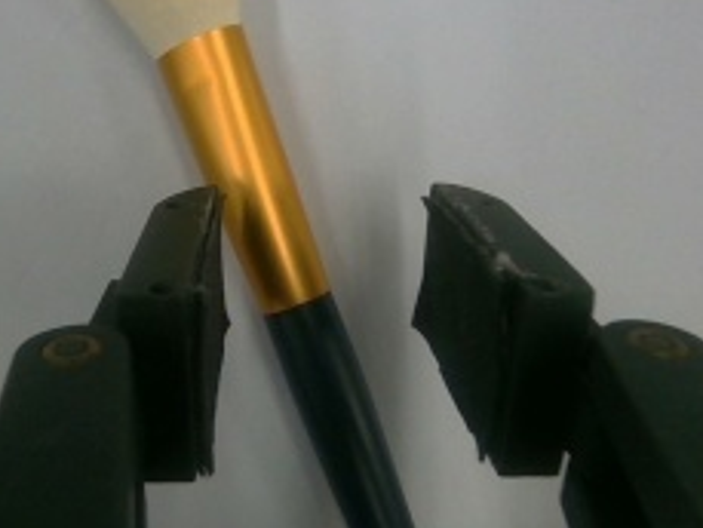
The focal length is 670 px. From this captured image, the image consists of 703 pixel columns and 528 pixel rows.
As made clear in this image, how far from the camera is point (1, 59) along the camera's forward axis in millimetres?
110

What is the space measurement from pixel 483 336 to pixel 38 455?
51mm

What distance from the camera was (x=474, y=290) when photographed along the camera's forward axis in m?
0.084

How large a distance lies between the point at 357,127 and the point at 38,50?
0.192ft

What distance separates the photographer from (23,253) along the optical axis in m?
0.114

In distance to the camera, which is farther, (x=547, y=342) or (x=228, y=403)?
(x=228, y=403)

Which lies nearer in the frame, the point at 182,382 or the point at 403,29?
the point at 182,382

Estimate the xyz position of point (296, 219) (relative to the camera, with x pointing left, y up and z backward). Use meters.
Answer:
(0.009, 0.007, -0.100)

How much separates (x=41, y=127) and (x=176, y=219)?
45 millimetres

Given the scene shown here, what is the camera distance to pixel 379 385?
12.8 centimetres

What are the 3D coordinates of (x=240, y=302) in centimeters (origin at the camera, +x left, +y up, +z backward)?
(2.0, -0.7, -12.2)

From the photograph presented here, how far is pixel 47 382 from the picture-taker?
6.2 centimetres

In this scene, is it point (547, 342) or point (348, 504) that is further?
point (348, 504)

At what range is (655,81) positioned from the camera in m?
0.134

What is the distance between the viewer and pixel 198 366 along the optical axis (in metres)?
0.072

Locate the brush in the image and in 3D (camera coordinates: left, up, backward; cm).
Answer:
(244, 201), at (1.6, 0.9, -9.8)

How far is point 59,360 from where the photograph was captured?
2.56 inches
